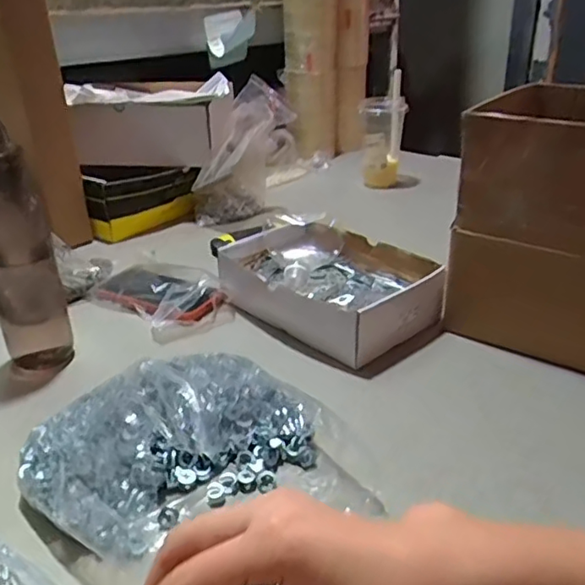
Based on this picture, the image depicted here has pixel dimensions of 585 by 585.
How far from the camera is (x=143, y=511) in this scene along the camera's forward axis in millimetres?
445

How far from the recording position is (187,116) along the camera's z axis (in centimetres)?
94.6

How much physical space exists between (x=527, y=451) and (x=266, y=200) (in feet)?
2.38

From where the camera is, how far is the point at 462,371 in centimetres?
60.0

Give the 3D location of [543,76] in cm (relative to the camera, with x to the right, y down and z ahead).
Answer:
(110.3, -94.7, 261.4)

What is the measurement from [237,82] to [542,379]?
94.5 centimetres

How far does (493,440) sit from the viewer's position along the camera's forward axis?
52.0 cm

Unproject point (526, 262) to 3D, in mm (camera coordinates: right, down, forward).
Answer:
(239, -31, 608)

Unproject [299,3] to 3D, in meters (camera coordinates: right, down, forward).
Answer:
(0.015, -0.595, 1.229)

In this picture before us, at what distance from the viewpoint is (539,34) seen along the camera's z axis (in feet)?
7.55

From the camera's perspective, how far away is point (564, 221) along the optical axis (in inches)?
22.70

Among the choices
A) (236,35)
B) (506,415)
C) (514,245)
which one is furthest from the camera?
(236,35)

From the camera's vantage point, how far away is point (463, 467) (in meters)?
0.49

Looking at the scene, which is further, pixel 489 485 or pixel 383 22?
pixel 383 22

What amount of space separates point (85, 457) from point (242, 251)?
14.82 inches

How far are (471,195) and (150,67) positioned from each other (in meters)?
0.74

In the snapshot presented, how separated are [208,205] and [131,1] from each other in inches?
14.65

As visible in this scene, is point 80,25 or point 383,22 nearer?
point 80,25

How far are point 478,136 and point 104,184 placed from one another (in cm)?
58.3

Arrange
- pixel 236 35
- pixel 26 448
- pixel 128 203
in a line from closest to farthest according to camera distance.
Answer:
1. pixel 26 448
2. pixel 128 203
3. pixel 236 35

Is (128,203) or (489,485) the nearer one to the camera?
(489,485)

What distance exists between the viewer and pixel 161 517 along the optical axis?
44.2 centimetres

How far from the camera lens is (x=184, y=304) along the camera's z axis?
68.0cm
